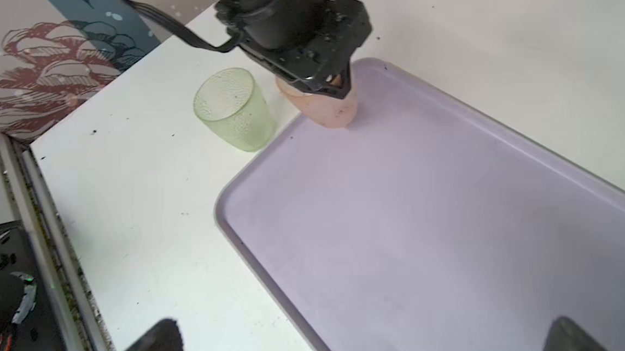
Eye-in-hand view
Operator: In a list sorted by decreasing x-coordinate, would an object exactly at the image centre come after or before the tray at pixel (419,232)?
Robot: After.
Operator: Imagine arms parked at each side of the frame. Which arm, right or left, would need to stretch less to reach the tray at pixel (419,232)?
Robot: Right.
